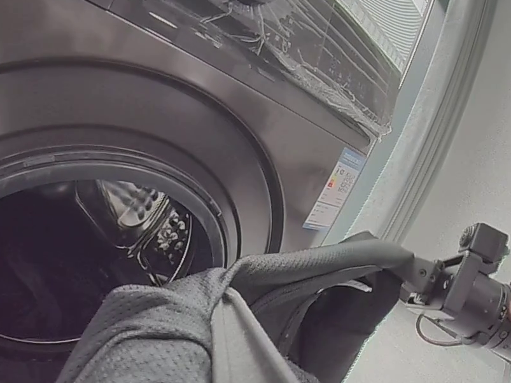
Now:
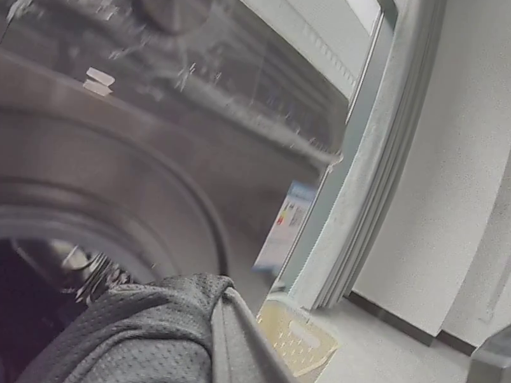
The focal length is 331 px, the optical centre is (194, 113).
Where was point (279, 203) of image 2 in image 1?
[331, 167]
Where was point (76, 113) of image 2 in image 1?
[164, 72]
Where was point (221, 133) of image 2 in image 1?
[288, 97]
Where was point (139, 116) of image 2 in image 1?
[220, 76]
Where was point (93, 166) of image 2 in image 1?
[177, 119]
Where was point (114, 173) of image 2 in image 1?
[194, 127]
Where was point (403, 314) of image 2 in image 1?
hidden
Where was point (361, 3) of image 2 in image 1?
out of view
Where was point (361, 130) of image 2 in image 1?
[406, 111]
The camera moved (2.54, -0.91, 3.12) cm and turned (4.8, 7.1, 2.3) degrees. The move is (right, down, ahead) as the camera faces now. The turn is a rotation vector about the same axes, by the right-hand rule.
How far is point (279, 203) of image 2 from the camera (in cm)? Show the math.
Match in image 1: (331, 167)
Lens distortion: too large to triangulate
Depth by eye: about 34.6 cm
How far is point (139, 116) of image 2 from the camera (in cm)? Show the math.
Match in image 1: (220, 76)
Lens distortion: small
Without the rotation = (220, 76) rotated by (-4.8, -7.1, -2.3) degrees = (178, 104)
Shift in x = 178 - 139 = 39 px
Pixels from centre = 178 - 194 = -16 px
Depth = (focal length * move right - pixels from centre * move ahead) / shift = (331 * 2.54 - (-16) * 3.12) / 39 = (840.74 - (-49.92)) / 39 = 890.66 / 39 = 22.8 cm
